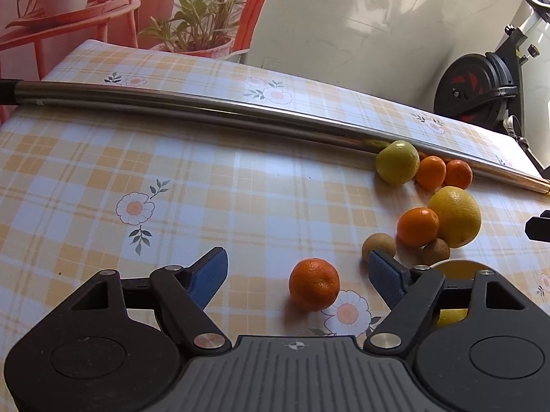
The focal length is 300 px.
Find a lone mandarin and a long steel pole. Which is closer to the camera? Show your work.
Lone mandarin: at (314, 283), depth ≈ 18.1 cm
Long steel pole: at (222, 111), depth ≈ 28.5 cm
Compare the depths: 18.1 < 28.5
Closer: lone mandarin
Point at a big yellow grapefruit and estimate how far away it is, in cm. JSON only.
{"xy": [456, 215], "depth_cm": 24.9}
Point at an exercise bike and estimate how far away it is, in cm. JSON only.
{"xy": [487, 87], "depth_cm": 106.3}
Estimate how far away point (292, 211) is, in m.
0.254
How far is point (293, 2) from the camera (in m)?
1.148
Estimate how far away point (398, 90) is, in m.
1.537
